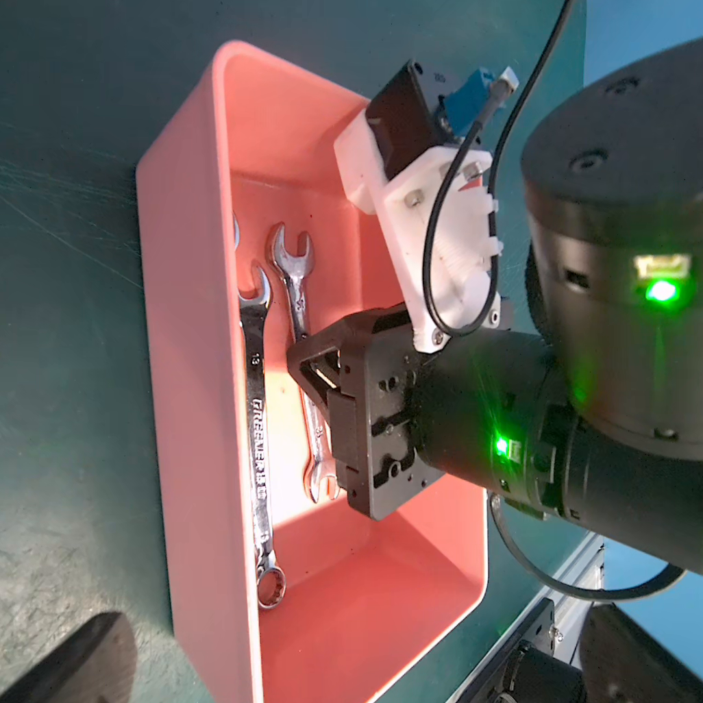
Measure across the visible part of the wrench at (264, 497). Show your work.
True size ≈ 15.6 cm
Edges: (254, 297), (271, 607)
Size in the image = √((271 − 254)² + (607 − 297)²) = 310 px
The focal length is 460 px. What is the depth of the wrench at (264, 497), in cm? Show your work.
Distance = focal length × true size / size in the image = 460 × 15.6 / 310 = 23.1 cm
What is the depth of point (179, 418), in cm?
17.8
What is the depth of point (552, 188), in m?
0.08
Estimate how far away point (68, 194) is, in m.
0.18
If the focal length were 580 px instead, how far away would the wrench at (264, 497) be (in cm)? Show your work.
Distance = focal length × true size / size in the image = 580 × 15.6 / 310 = 29.2 cm
